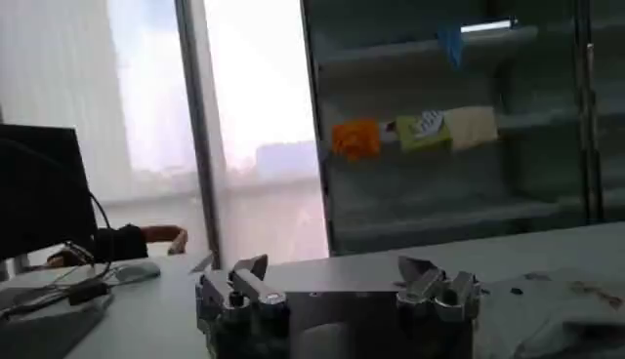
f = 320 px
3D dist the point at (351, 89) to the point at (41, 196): 1.30 m
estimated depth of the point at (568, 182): 1.23 m
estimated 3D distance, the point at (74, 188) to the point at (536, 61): 1.72 m
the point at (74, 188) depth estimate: 0.91 m
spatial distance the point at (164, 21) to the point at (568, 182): 2.15 m
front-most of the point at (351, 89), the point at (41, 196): the point at (41, 196)
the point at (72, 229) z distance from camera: 0.89 m
